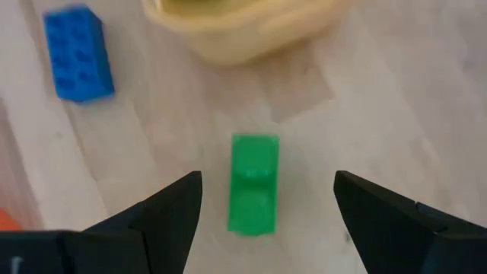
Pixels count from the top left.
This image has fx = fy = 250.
distance gripper fingertips→the blue block seen at (77,52)? Use a full sentence. Answer: The straight-line distance between the gripper tips and the blue block seen at (77,52) is 156 millimeters.
What vertical jog, in the tool frame, puts the fingertips in line with the green block seen at (255,183)? Use a full sentence. Answer: According to the wrist camera, the green block seen at (255,183) sits relative to the claw's center line at 22 millimeters down.
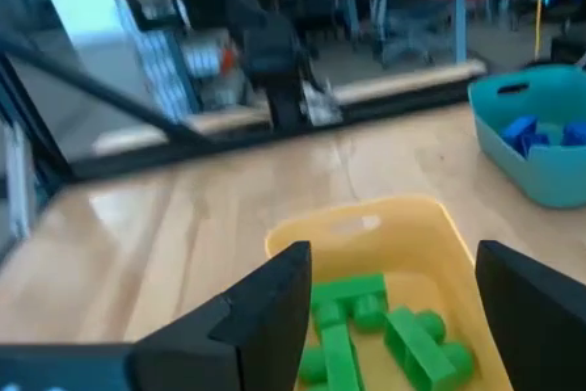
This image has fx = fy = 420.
distance gripper fingertips→the bin seen at (365,223)? Use a full sentence. Answer: The straight-line distance between the gripper tips and the bin seen at (365,223) is 238 millimeters.
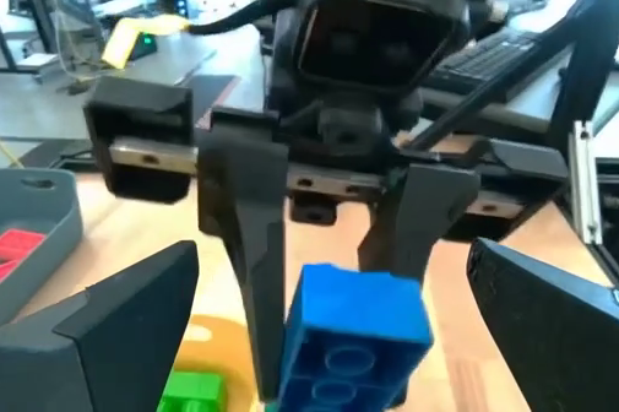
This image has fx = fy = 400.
distance gripper fingertips→the block seen at (356,331)? Use a full sentence. Answer: The straight-line distance between the gripper tips and the block seen at (356,331) is 21 millimeters.
